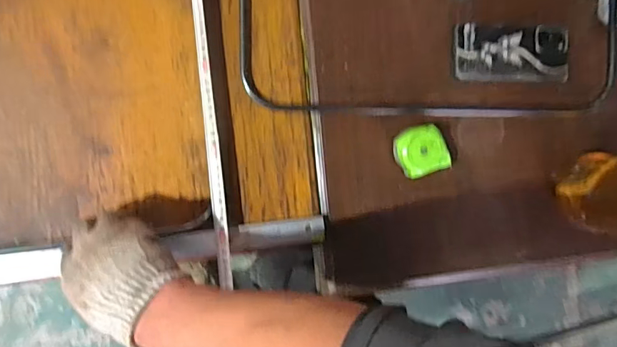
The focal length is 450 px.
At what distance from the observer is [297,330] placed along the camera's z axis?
1.108ft

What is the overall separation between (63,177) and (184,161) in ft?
0.456

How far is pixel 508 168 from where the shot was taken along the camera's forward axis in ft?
1.988

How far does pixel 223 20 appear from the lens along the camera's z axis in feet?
1.706

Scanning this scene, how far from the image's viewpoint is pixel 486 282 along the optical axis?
1.491 meters

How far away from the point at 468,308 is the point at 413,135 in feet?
3.590

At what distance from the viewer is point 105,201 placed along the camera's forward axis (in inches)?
19.90

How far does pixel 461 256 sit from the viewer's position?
0.607m

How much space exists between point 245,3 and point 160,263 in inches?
12.43

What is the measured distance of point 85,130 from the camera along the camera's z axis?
49.6cm

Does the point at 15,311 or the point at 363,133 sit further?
the point at 15,311

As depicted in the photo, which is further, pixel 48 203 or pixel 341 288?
pixel 341 288

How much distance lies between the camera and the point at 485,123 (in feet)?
1.946

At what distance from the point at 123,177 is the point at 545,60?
552 mm

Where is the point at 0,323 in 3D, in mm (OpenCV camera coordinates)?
(-844, 408, 1185)

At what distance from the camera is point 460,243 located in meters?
0.606

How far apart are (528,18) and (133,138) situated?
0.526m

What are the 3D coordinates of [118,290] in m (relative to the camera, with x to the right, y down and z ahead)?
(-0.178, 0.108, 0.411)

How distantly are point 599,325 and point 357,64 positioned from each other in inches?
59.47

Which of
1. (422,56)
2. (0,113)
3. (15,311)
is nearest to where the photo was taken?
(0,113)

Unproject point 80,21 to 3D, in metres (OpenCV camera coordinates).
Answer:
(-0.267, -0.178, 0.485)

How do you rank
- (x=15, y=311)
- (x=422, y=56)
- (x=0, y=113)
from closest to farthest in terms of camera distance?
1. (x=0, y=113)
2. (x=422, y=56)
3. (x=15, y=311)
